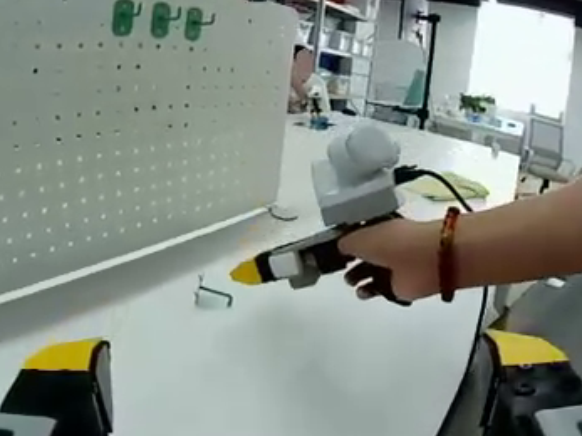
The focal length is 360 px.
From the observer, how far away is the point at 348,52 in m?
4.212

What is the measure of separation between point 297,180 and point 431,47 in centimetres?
169.3

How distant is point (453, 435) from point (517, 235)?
19.8cm

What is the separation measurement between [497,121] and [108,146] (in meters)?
3.760

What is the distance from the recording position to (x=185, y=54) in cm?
40.8

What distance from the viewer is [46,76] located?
11.06 inches

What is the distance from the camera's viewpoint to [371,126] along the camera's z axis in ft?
0.907

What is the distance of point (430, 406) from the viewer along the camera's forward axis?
0.934 ft

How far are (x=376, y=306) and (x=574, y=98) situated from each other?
577.4cm

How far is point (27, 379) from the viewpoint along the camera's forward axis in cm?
6.9

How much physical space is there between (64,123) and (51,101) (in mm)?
30

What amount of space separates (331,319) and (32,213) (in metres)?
0.363

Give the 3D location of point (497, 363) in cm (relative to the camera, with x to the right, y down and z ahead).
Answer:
(5.9, 4.4, 8.5)

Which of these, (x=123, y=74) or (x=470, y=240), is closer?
(x=470, y=240)

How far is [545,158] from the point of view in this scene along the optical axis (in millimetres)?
2996

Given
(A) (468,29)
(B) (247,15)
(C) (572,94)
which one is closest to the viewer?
(B) (247,15)

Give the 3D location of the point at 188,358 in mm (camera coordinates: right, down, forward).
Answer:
(-99, 139, 320)

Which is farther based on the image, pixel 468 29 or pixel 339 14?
pixel 468 29

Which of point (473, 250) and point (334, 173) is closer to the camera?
point (473, 250)

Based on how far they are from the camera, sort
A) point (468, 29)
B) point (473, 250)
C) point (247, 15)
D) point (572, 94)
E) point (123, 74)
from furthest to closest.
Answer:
point (468, 29), point (572, 94), point (247, 15), point (123, 74), point (473, 250)

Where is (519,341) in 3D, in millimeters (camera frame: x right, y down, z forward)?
(74, 43, 94)

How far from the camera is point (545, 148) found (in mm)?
2981

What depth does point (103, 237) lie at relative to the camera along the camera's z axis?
41.0 centimetres
